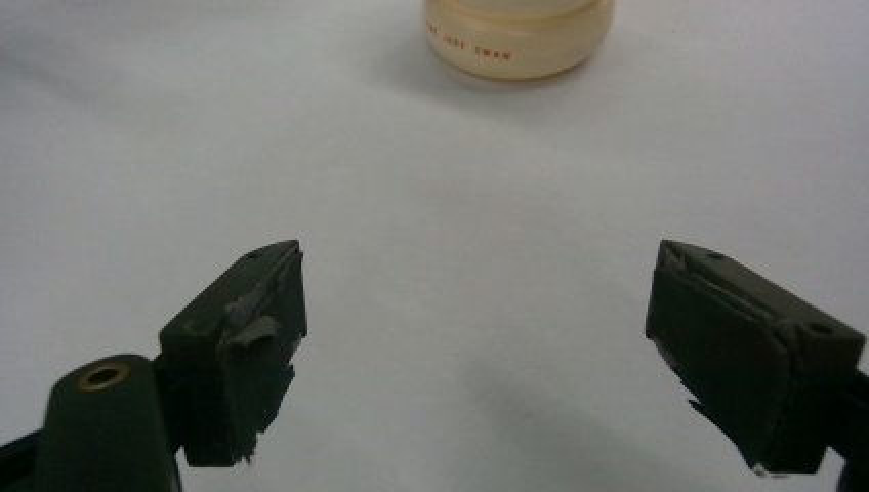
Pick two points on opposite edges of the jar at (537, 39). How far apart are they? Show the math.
Physical size ~ 8.8 cm
Edges: (429, 39), (601, 39)
Size in pixels = 601 - 429 = 172 px
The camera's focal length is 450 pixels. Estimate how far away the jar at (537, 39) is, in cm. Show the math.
Distance from the camera = focal length * physical size / size in pixels = 450 * 8.8 / 172 = 23.0 cm
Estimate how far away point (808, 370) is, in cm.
6.1
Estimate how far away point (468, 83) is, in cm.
23.8
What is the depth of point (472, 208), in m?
0.189
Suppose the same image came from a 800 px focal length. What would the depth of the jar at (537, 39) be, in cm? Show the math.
Distance from the camera = focal length * physical size / size in pixels = 800 * 8.8 / 172 = 40.9 cm
